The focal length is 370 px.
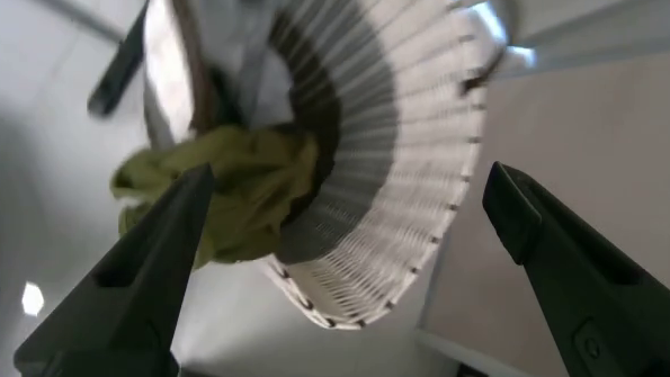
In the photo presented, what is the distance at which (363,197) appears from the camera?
54.6 cm

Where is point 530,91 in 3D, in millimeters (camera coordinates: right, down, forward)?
(544, -271, 1025)

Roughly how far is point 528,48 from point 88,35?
3.936 ft

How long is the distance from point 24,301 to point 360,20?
2.287ft

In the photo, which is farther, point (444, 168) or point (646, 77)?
point (646, 77)

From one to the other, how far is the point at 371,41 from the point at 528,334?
69.6cm

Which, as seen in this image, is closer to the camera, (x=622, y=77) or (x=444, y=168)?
(x=444, y=168)

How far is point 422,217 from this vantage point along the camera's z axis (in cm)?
43.1

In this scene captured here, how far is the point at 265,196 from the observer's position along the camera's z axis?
0.26 meters

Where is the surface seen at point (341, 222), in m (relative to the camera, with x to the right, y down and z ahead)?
(0.008, 0.049, 0.542)

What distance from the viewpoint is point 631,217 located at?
74.7 cm

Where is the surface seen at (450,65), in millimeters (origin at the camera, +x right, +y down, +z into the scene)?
(137, -147, 436)

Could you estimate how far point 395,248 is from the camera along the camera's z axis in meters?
0.43

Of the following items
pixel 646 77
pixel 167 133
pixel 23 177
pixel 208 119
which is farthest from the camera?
pixel 646 77

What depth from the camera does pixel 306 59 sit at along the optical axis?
2.186 ft

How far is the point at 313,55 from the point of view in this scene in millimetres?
650

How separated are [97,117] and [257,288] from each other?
0.45 m

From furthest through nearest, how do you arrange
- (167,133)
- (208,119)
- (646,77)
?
(646,77)
(167,133)
(208,119)

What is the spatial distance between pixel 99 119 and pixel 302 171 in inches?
20.31

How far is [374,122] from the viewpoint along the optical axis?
57.9 cm

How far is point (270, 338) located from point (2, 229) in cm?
52.1

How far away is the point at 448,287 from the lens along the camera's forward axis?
968mm

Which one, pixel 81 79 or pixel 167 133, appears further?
pixel 81 79
